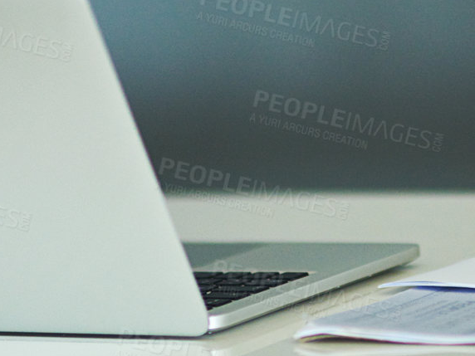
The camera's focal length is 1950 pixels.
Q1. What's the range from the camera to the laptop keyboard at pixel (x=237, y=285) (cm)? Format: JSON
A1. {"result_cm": 125}

